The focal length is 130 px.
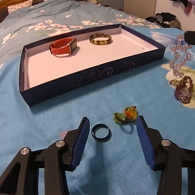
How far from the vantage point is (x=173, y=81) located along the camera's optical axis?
204 millimetres

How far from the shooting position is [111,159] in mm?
124

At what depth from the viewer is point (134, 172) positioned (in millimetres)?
112

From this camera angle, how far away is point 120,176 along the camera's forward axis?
111 millimetres

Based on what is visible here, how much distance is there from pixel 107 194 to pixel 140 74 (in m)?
0.201

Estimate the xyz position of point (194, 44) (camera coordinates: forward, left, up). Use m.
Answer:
(0.120, -0.130, 0.070)

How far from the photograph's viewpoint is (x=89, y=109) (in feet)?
0.564

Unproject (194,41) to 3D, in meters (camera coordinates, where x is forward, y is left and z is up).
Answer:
(0.117, -0.129, 0.074)

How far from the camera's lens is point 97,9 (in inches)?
43.98

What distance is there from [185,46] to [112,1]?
2.671 metres

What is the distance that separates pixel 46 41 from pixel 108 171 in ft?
1.035

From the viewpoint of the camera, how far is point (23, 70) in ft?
0.676

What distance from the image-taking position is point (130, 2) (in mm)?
1934

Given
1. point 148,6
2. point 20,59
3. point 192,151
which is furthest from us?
point 148,6

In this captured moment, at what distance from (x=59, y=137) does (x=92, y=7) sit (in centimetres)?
150.9

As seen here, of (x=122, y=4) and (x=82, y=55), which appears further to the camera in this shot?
(x=122, y=4)

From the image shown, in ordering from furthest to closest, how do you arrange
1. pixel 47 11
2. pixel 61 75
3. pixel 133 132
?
pixel 47 11
pixel 61 75
pixel 133 132

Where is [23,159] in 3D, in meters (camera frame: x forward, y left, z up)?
(0.062, 0.049, -0.040)

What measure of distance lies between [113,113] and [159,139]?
3.59 inches

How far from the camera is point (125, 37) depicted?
340 millimetres

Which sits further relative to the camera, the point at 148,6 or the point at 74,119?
the point at 148,6

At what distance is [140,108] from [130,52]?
0.531ft
